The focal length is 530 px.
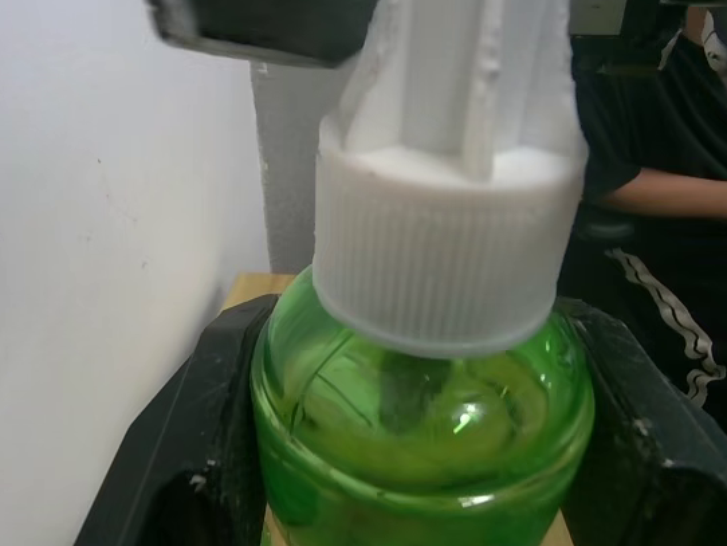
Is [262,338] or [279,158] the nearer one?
[262,338]

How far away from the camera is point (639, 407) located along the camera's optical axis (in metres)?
0.062

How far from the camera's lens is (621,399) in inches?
2.48

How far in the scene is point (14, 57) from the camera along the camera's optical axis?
0.787 feet

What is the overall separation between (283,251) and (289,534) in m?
0.662

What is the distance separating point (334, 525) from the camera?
64mm

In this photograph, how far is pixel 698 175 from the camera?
2.635 feet

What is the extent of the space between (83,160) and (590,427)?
30.9 centimetres

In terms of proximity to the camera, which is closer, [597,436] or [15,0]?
[597,436]

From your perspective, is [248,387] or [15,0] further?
[15,0]

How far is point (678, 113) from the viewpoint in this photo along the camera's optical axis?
2.602 ft

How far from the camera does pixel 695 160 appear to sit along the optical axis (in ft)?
2.622

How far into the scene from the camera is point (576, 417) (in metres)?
0.064

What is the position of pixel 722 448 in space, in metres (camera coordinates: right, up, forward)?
(0.040, -0.020, 0.059)

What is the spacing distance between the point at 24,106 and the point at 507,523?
0.282 metres

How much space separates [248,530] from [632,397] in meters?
0.049

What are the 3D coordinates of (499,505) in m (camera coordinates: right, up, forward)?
(0.016, -0.027, 0.061)
